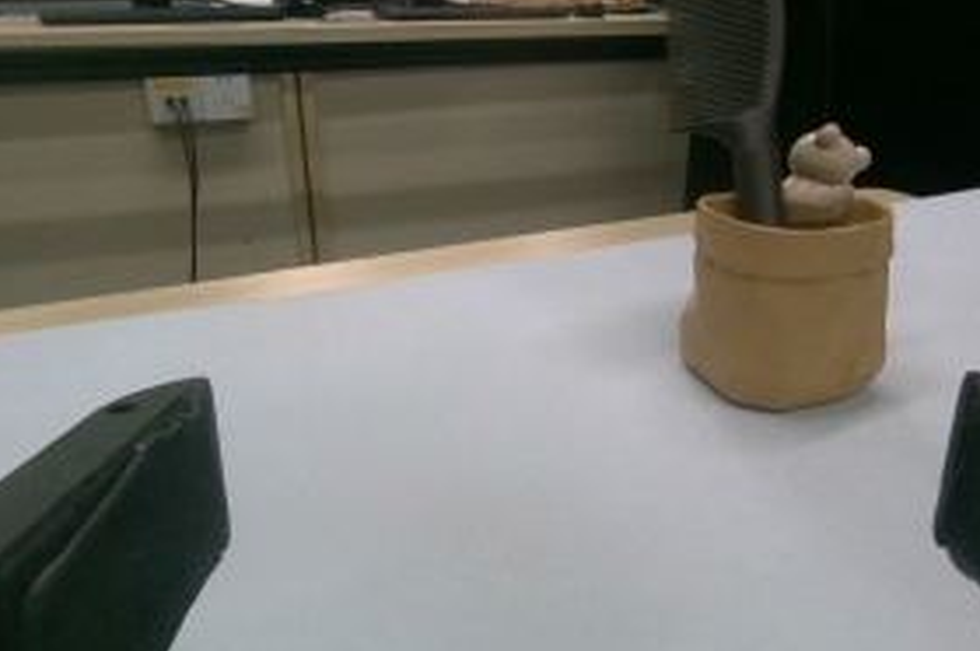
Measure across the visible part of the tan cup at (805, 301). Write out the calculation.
Physical size ≈ 7.7 cm
Edge pixels: (691, 301), (887, 301)
Size in the image = 887 - 691 = 196 px
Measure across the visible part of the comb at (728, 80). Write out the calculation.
Physical size ≈ 4.4 cm
Edge pixels: (673, 80), (778, 80)
Size in the image = 778 - 673 = 105 px
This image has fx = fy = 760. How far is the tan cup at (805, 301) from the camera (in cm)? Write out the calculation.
Depth = focal length · physical size / size in the image = 760 · 7.7 / 196 = 29.9 cm
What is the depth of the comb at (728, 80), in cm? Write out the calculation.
Depth = focal length · physical size / size in the image = 760 · 4.4 / 105 = 31.8 cm
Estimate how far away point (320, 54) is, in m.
1.39
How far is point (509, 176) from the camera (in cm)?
169.2
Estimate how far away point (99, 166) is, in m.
1.29
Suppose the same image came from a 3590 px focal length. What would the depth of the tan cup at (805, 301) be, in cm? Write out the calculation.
Depth = focal length · physical size / size in the image = 3590 · 7.7 / 196 = 141.0 cm
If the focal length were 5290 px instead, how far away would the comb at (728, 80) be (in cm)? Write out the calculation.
Depth = focal length · physical size / size in the image = 5290 · 4.4 / 105 = 221.7 cm
